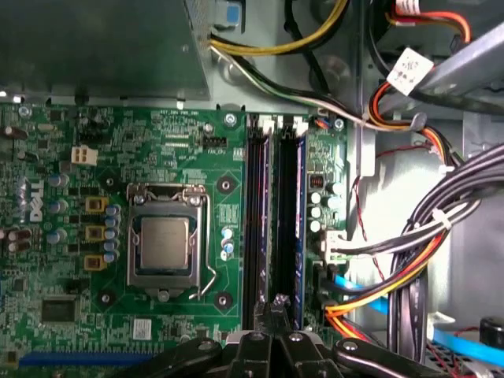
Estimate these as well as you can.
The width of the processor socket seen at 164,251 is 3.0 cm.
Along the camera's viewing axis, the processor socket seen at 164,251 is 19.7 cm out.
From where the picture was taken, the green board seen at 79,157 is about 19.4 cm away.
